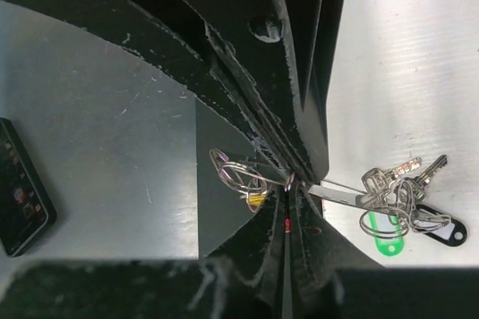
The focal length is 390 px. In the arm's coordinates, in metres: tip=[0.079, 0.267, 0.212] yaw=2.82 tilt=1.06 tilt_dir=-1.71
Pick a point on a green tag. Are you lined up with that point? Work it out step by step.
Green tag: at (389, 246)
Spot straight below the gripper: (364, 199)
Offset right in the picture ≈ 0.020 m
Offset up in the picture ≈ -0.039 m
Picture right, in the arm's axes = (cos(yaw), sin(yaw)) = (cos(2.82), sin(2.82)) = (-0.949, 0.316)
Picture up, in the arm's axes = (-sin(yaw), cos(yaw)) = (-0.316, -0.949)
Move = offset right × picture right + offset up × picture up = 0.020 × (-0.949, 0.316) + (-0.039) × (-0.316, -0.949) = (-0.007, 0.043) m
Goal = tip + move = (0.079, 0.267) + (-0.007, 0.043) = (0.072, 0.310) m
Length of the move = √((-0.007)² + 0.043²) = 0.044 m
Lined up (within 0.02 m)? 0.044 ≥ 0.02, so no
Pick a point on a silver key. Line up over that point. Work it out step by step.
Silver key: at (379, 179)
Spot straight below the gripper: (364, 199)
Offset right in the picture ≈ 0.013 m
Offset up in the picture ≈ 0.017 m
Picture right, in the arm's axes = (cos(yaw), sin(yaw)) = (cos(2.82), sin(2.82)) = (-0.949, 0.316)
Picture up, in the arm's axes = (-sin(yaw), cos(yaw)) = (-0.316, -0.949)
Move = offset right × picture right + offset up × picture up = 0.013 × (-0.949, 0.316) + 0.017 × (-0.316, -0.949) = (-0.018, -0.012) m
Goal = tip + move = (0.079, 0.267) + (-0.018, -0.012) = (0.061, 0.255) m
Length of the move = √((-0.018)² + (-0.012)²) = 0.022 m
Lined up already (within 0.02 m)? 0.022 ≥ 0.02, so no
